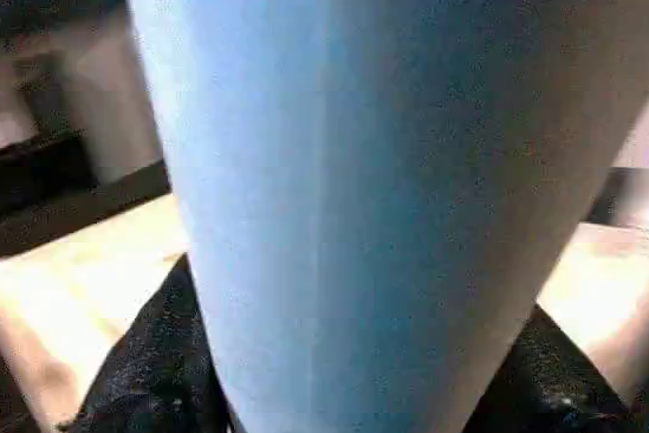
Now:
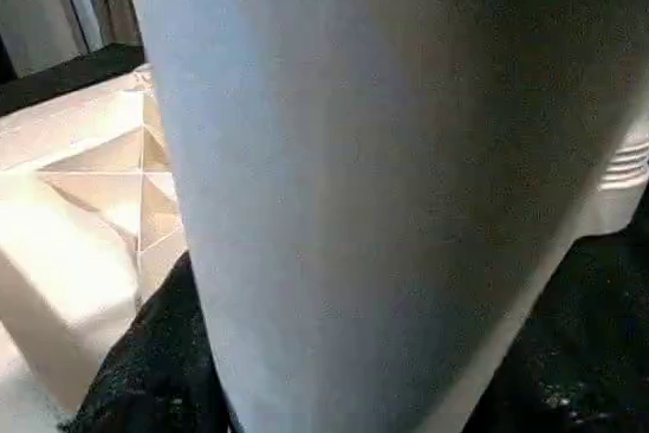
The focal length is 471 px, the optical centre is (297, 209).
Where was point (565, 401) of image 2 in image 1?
on the gripper
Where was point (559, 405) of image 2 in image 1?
on the gripper
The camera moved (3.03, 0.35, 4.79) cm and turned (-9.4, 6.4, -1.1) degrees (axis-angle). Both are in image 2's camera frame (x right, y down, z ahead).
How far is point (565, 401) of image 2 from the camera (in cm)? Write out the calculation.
In image 1: it moves with the camera, so can't triangulate
Estimated depth ~ 6.7 cm
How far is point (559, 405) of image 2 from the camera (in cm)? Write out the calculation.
In image 1: it moves with the camera, so can't triangulate
Estimated depth ~ 6.6 cm
